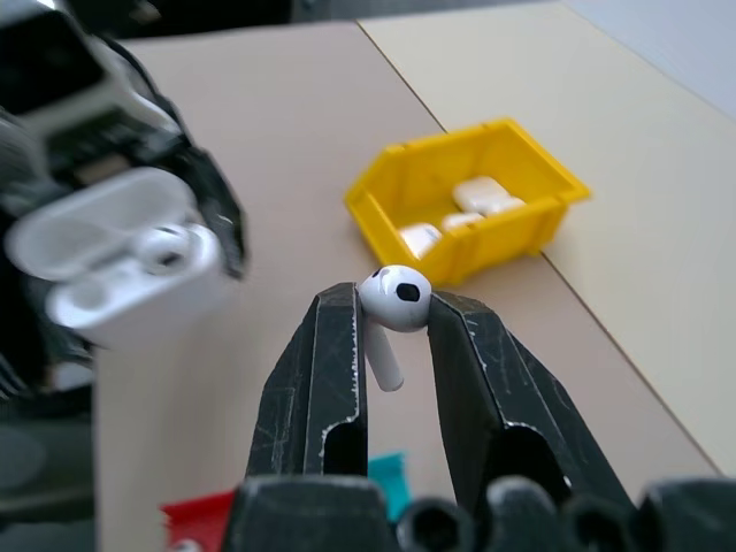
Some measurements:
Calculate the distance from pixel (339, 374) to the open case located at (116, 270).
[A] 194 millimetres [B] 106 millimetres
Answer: [B]
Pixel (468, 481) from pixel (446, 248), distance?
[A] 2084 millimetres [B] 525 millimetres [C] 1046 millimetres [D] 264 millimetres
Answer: [D]
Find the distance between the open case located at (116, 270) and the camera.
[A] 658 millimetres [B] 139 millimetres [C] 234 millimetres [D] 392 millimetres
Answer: [B]
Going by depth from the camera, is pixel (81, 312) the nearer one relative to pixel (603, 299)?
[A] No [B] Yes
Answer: [B]
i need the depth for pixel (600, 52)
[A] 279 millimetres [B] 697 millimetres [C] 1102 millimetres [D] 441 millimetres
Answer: [B]
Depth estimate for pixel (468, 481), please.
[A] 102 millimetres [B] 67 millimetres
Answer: [B]
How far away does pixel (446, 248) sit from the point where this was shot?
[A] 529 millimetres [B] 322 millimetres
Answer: [B]
